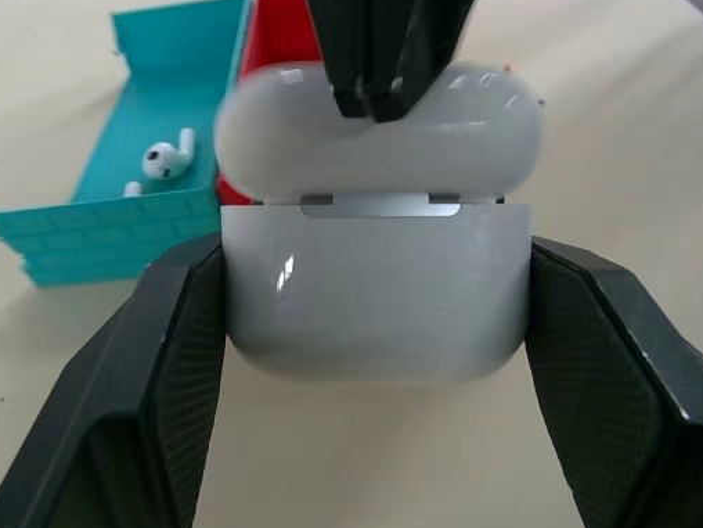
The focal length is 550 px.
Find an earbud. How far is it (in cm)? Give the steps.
Position in the image: (165, 162)
Edges: (143, 172), (194, 144)
Size in the image = √((194 - 143)² + (172 - 144)²) = 58 px
True size ≈ 2.7 cm
Depth = focal length · true size / size in the image = 550 · 2.7 / 58 = 25.6 cm
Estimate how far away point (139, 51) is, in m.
0.334
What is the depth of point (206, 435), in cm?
7.9
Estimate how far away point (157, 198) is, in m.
0.180
